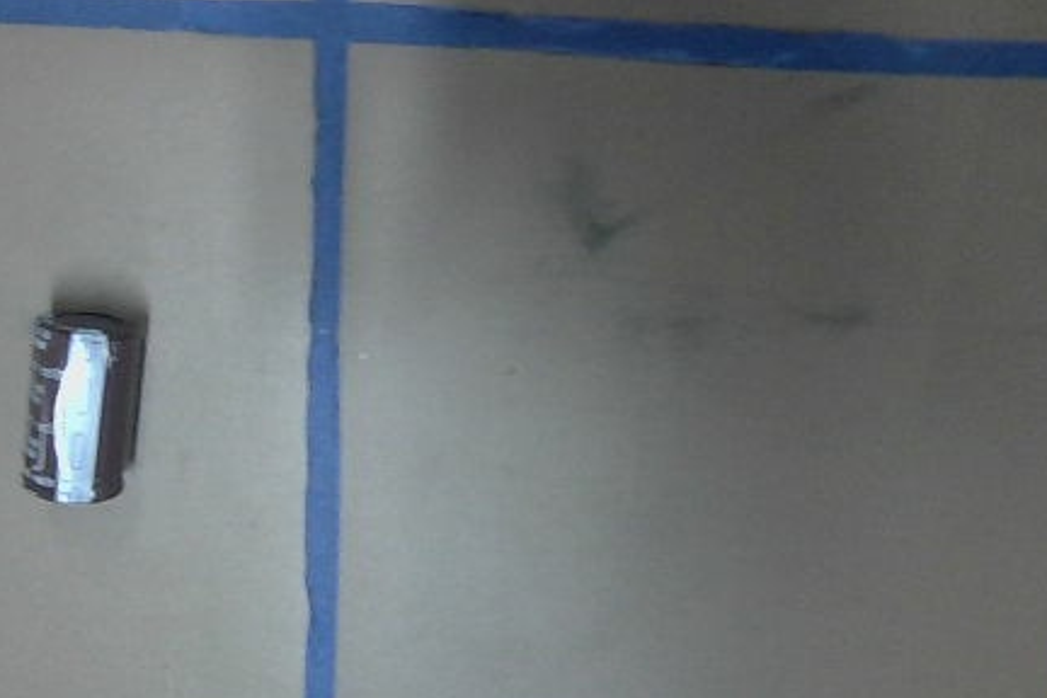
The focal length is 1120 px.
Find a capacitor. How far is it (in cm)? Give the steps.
Position in the image: (83, 396)
Edges: (77, 501), (90, 313)
Apparent size = √((90 - 77)² + (501 - 313)²) = 188 px
Real size ≈ 5.5 cm
Distance from the camera = focal length × real size / apparent size = 1120 × 5.5 / 188 = 32.8 cm
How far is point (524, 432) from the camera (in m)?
0.344
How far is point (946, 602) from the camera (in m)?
0.351
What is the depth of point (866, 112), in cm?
31.6
